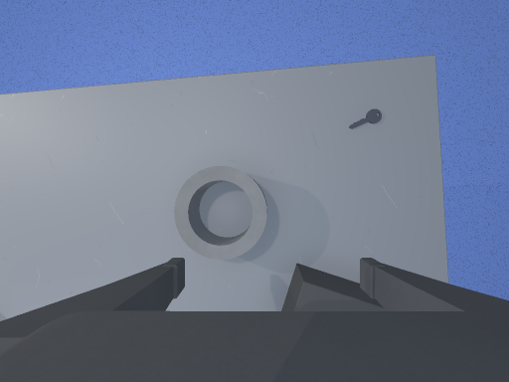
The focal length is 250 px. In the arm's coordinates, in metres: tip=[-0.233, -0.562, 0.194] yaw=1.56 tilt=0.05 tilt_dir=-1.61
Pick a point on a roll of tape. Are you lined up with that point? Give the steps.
Roll of tape: pixel (198, 229)
Going straight down, the gripper lands at: (270, 226)
Gap right in the picture ≈ -0.089 m
Gap up in the picture ≈ 0.000 m
Picture right, in the arm's axes = (cos(yaw), sin(yaw)) = (cos(1.56), sin(1.56)) = (0.011, 1.000)
Picture up, in the arm's axes = (-sin(yaw), cos(yaw)) = (-1.000, 0.011)
Move = gap right * picture right + gap up * picture up = -0.089 * (0.011, 1.000) + 0.000 * (-1.000, 0.011) = (-0.001, -0.089) m
Target = tip + move = (-0.233, -0.562) + (-0.001, -0.089) = (-0.234, -0.651) m
Distance to move = sqrt((-0.001)^2 + (-0.089)^2) = 0.089 m
Lined up (within 0.02 m)? 0.089 >= 0.02, so no
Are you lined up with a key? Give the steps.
Key: pixel (369, 118)
Going straight down, the gripper lands at: (270, 226)
Gap right in the picture ≈ 0.128 m
Gap up in the picture ≈ 0.140 m
Picture right, in the arm's axes = (cos(yaw), sin(yaw)) = (cos(1.56), sin(1.56)) = (0.011, 1.000)
Picture up, in the arm's axes = (-sin(yaw), cos(yaw)) = (-1.000, 0.011)
Move = gap right * picture right + gap up * picture up = 0.128 * (0.011, 1.000) + 0.140 * (-1.000, 0.011) = (-0.139, 0.130) m
Target = tip + move = (-0.233, -0.562) + (-0.139, 0.130) = (-0.372, -0.432) m
Distance to move = sqrt((-0.139)^2 + 0.130^2) = 0.190 m
Lined up (within 0.02 m)? 0.190 >= 0.02, so no
